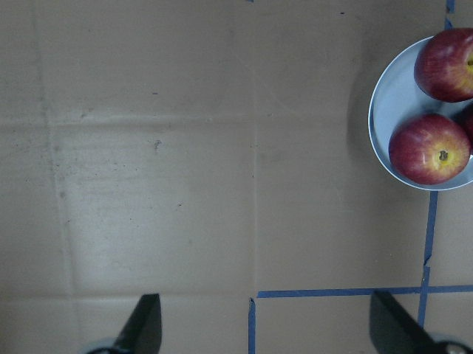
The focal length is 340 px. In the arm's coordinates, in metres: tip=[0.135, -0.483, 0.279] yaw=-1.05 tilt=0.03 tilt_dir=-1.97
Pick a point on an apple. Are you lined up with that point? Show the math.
Apple: pixel (429, 147)
Going straight down, the gripper lands at: (244, 194)
Error right in the image ≈ 0.196 m
Error up in the image ≈ 0.058 m
Image right, in the arm's axes = (cos(yaw), sin(yaw)) = (cos(-1.05), sin(-1.05)) = (0.498, -0.867)
Image up, in the arm's axes = (-sin(yaw), cos(yaw)) = (0.867, 0.498)
Move = error right × image right + error up × image up = 0.196 × (0.498, -0.867) + 0.058 × (0.867, 0.498) = (0.148, -0.141) m
Goal = tip + move = (0.135, -0.483) + (0.148, -0.141) = (0.283, -0.624) m
Distance to move = √(0.148² + (-0.141)²) = 0.204 m
Lined up (within 0.02 m)? 0.204 ≥ 0.02, so no
